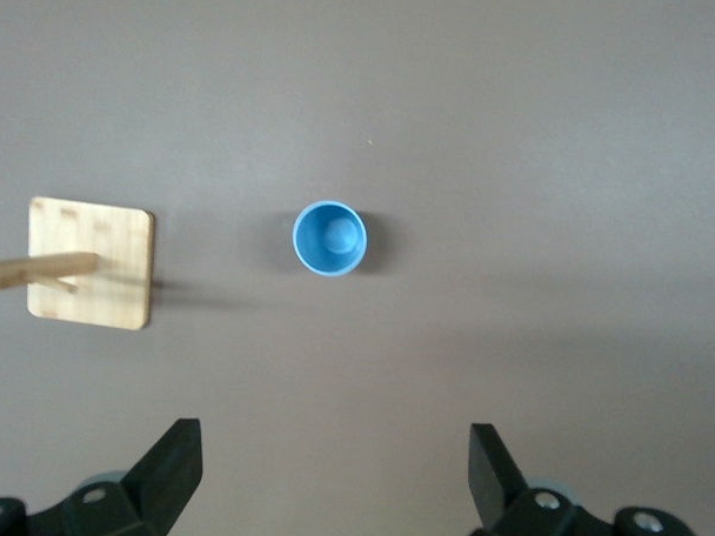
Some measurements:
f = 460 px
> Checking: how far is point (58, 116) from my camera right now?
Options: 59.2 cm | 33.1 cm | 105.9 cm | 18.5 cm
59.2 cm
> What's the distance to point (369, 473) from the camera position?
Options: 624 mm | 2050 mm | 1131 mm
624 mm
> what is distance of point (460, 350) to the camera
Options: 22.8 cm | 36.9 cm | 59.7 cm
59.7 cm
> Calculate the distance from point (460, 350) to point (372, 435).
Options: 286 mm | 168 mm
168 mm
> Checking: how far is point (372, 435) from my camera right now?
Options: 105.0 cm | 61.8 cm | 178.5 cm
61.8 cm
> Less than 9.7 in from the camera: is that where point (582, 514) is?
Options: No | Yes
Yes
